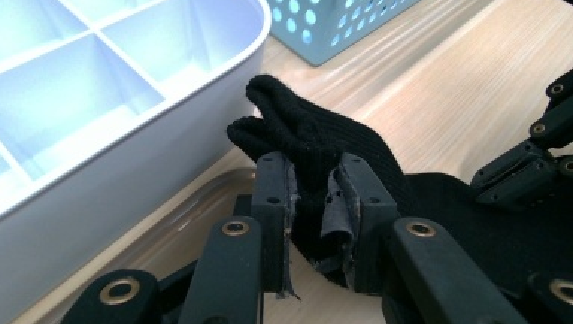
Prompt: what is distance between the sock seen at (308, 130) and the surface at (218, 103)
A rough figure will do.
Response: Straight line: 4 centimeters.

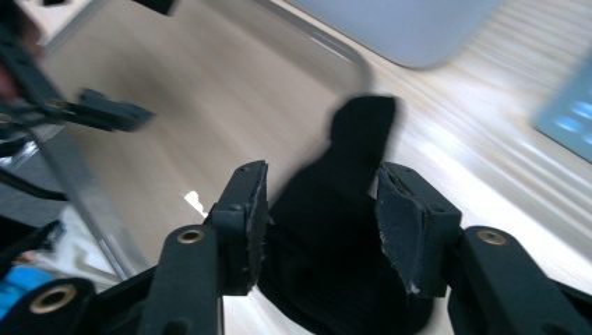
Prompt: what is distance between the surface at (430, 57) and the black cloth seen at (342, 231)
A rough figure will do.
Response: Straight line: 13 centimeters.

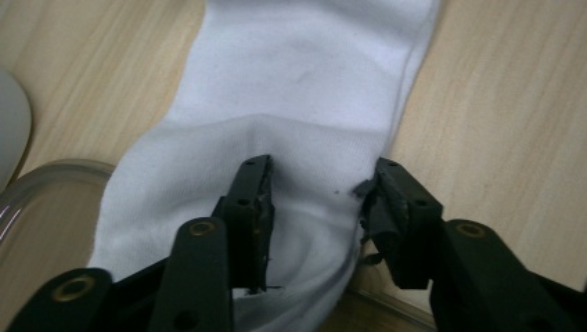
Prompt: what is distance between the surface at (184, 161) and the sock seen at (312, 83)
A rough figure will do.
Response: Straight line: 5 centimeters.

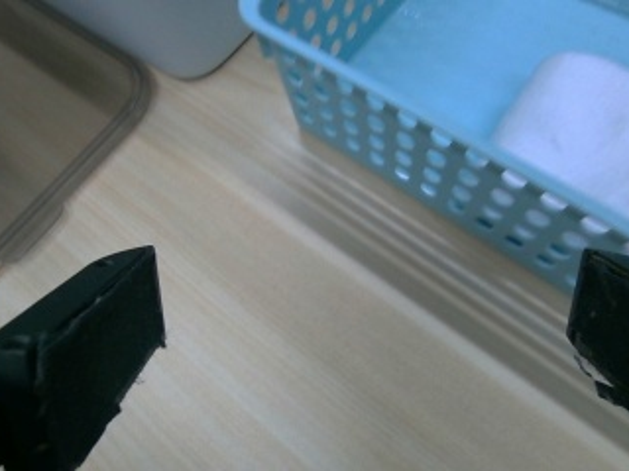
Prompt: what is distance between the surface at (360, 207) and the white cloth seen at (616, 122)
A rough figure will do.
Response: Straight line: 12 centimeters.

